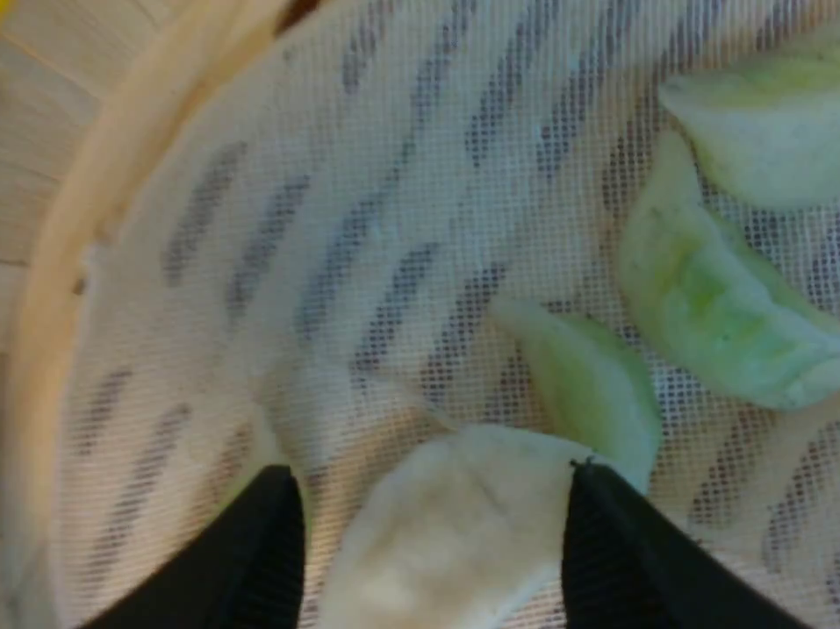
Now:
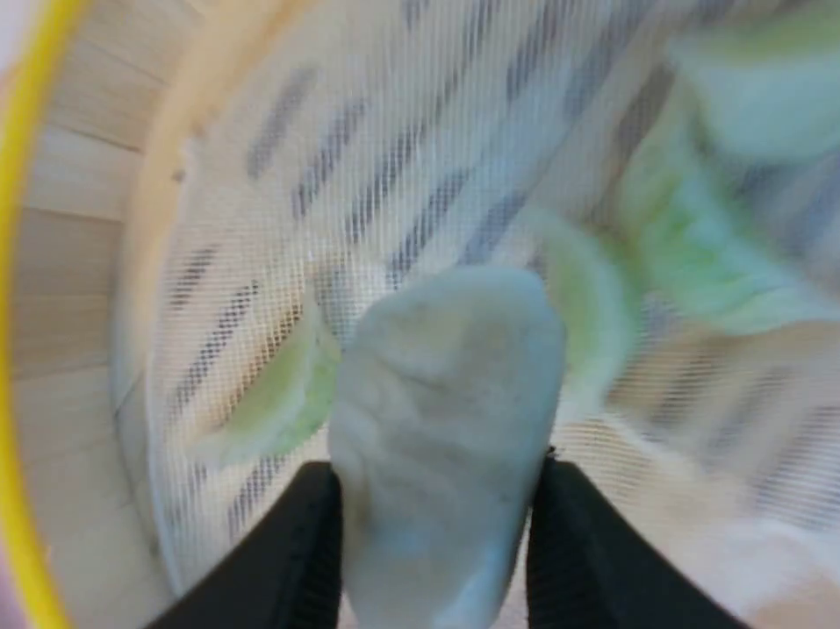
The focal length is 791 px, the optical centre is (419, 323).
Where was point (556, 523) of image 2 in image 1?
on the gripper
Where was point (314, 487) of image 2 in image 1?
on the gripper
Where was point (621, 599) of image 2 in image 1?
on the gripper
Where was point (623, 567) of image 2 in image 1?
on the gripper
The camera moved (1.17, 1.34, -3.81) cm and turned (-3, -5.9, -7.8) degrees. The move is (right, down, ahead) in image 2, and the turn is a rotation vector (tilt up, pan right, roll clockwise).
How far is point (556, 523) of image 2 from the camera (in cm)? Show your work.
In image 1: it moves with the camera, so can't triangulate
Depth ≈ 9.8 cm
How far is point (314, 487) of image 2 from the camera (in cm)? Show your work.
In image 1: it moves with the camera, so can't triangulate
Depth ≈ 10.4 cm
